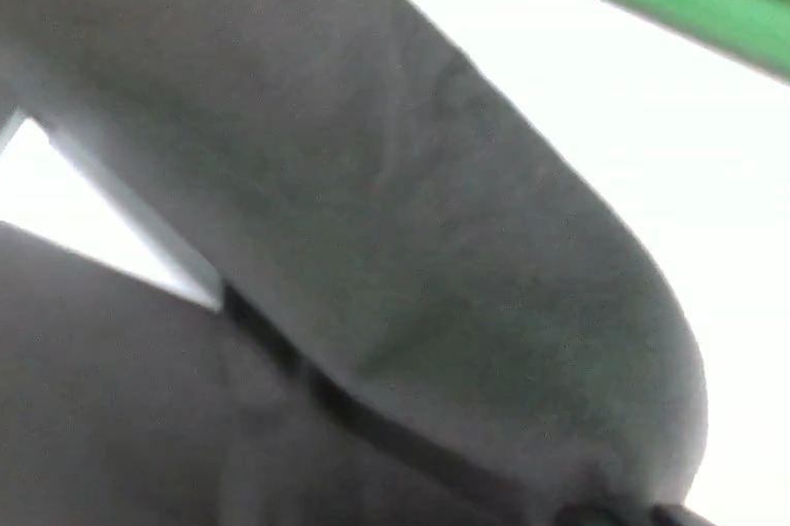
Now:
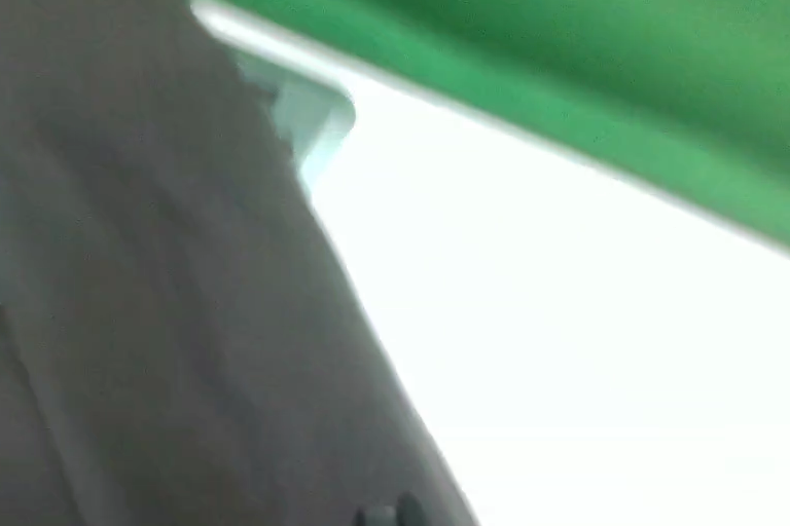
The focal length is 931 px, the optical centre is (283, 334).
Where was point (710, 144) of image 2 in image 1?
out of view
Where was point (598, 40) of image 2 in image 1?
out of view
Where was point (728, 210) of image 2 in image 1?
out of view
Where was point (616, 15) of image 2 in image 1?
out of view
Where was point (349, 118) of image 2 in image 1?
out of view
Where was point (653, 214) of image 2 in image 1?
out of view
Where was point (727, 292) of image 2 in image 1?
[559, 65]
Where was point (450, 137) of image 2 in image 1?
out of view
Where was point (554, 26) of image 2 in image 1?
out of view
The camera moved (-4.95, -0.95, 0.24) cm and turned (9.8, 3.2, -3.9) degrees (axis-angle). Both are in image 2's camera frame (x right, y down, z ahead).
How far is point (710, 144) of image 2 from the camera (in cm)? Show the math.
Match in image 1: out of view, so can't triangulate
Depth: about 22.2 cm
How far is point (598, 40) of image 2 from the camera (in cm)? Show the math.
Match in image 1: out of view, so can't triangulate
Depth: about 22.2 cm
